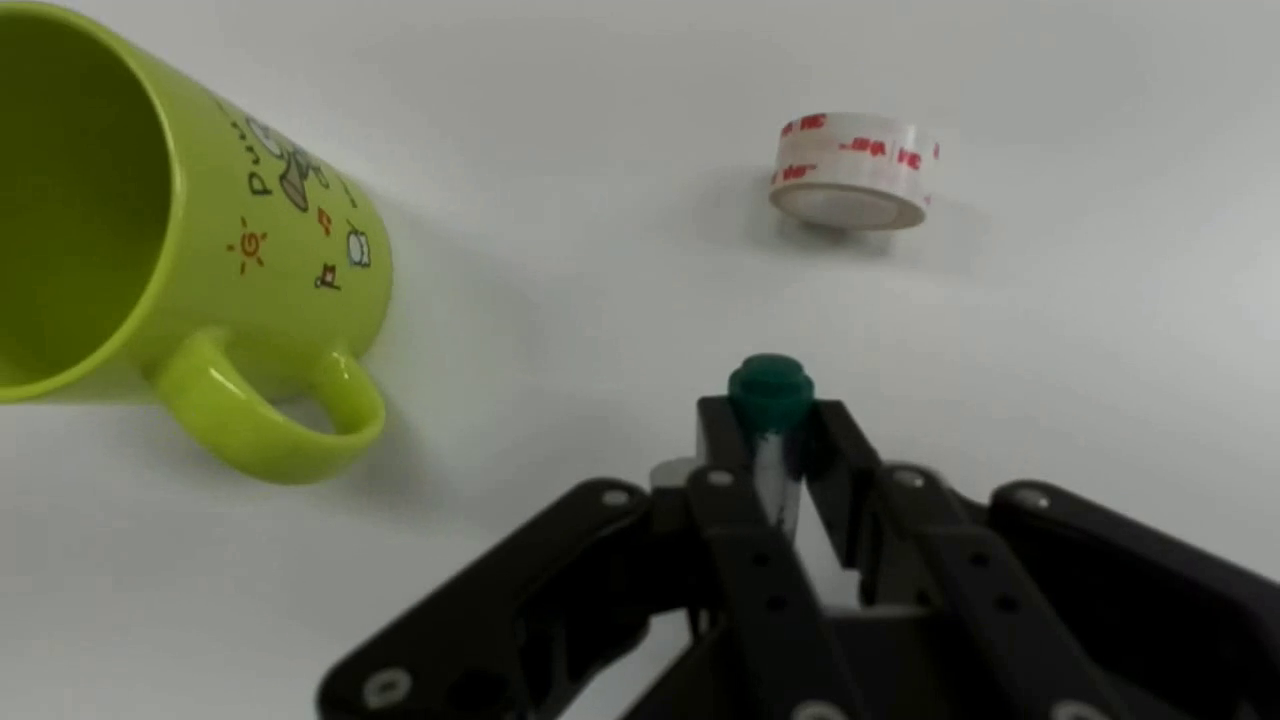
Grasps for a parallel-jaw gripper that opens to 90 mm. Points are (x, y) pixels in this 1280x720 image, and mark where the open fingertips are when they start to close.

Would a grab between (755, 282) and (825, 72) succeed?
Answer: Yes

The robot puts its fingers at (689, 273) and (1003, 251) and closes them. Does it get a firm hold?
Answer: No

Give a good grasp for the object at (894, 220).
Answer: [[764, 267], [935, 113]]

